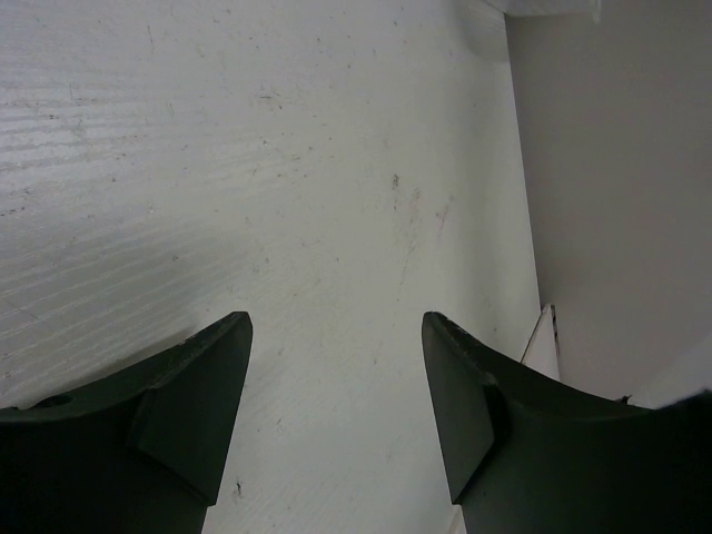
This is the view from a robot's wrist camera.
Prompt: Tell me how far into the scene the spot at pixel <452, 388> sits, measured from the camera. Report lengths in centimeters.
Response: approx. 10.5cm

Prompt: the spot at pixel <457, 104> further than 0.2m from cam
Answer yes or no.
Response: yes

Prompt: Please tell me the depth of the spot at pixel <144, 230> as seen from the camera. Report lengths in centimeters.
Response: approx. 14.0cm

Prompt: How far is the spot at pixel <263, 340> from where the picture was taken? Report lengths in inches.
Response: approx. 7.2in

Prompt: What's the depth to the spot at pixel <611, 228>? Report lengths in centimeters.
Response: approx. 61.0cm

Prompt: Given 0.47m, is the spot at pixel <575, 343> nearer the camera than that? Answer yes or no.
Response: no

